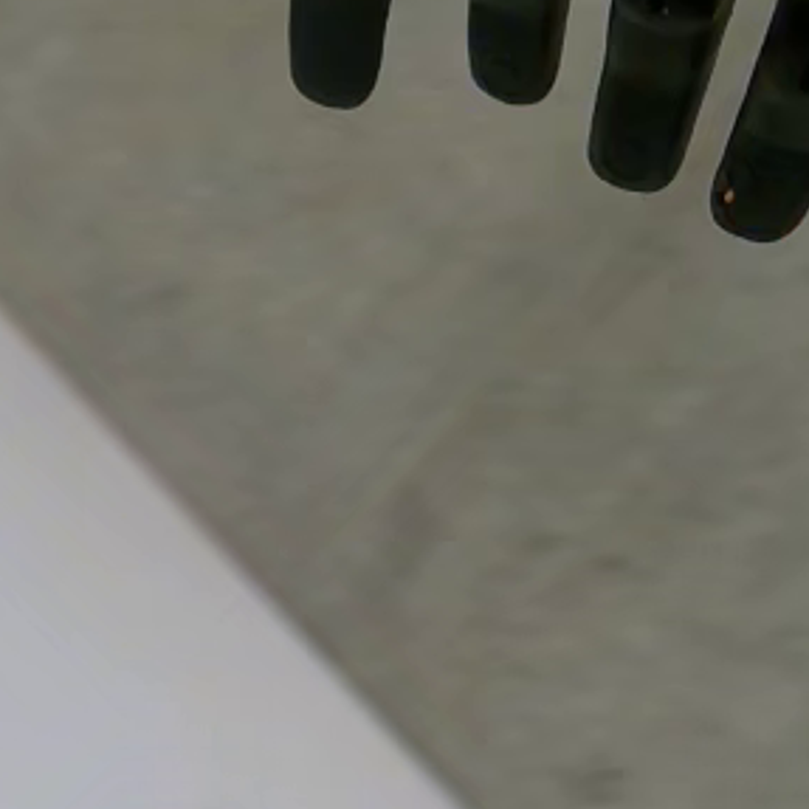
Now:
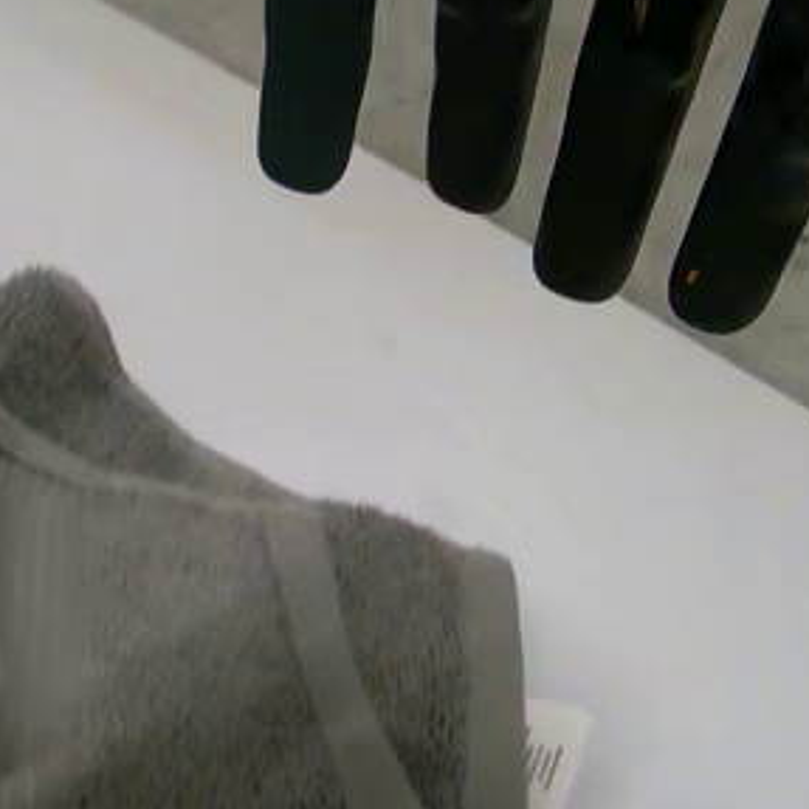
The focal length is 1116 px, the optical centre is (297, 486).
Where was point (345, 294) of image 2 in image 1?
[149, 731]
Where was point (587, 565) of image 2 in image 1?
out of view
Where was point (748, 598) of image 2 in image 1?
out of view
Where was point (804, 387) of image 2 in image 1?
out of view
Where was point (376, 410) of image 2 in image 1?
out of view
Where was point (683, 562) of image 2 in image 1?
out of view
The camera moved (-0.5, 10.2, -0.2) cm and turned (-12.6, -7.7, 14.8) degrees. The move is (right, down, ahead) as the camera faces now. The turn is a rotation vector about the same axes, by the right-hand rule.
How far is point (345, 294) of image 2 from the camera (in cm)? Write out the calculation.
Match in image 1: (149, 731)
Lens distortion: small
Without the rotation = (149, 731) rotated by (12.6, 7.7, -14.8) degrees = (335, 493)
Disparity in y = 493 - 294 = 199 px
Pixels from centre = 493 - 486 = 7 px
Depth = (focal length * move down - pixels from centre * move ahead) / disparity = (1116 * 10.2 - 7 * (-0.2)) / 199 = (11383.2 - (-1.4)) / 199 = 11384.6 / 199 = 57.2 cm
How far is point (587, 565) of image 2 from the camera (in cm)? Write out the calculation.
Match in image 1: out of view, so can't triangulate
Depth by eye ~ 46.8 cm
